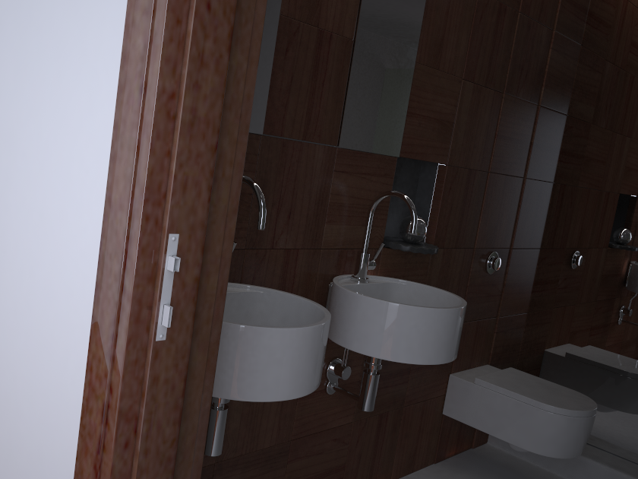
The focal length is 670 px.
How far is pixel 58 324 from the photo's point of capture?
104cm

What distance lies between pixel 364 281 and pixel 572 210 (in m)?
1.44

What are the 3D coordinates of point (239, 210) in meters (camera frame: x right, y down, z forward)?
(-0.22, -0.08, 1.82)

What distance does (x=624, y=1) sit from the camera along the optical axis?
3.01 meters

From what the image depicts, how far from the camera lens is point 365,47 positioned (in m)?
2.06

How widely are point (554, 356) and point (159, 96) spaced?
284 cm

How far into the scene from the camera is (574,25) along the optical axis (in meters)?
3.04

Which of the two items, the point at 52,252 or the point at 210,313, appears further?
the point at 52,252

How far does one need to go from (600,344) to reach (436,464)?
3.01ft

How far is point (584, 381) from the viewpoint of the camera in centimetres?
311

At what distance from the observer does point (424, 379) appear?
107 inches

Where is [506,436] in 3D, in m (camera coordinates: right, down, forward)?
(0.74, 0.78, 2.69)

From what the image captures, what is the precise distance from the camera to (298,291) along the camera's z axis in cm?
206

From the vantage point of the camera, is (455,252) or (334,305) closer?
(334,305)

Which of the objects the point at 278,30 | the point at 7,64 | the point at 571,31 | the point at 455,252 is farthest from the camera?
the point at 571,31

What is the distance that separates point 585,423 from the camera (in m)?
2.60

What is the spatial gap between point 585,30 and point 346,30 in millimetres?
1643

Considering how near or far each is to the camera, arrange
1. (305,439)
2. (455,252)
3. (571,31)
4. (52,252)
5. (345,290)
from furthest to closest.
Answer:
(571,31), (455,252), (305,439), (345,290), (52,252)

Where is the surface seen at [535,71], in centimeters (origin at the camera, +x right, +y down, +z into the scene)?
(91, -71, 287)

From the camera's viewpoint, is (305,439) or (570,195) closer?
(305,439)

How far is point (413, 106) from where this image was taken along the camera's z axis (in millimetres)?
2303

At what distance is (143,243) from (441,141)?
1.82 meters

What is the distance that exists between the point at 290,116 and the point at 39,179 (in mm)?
922
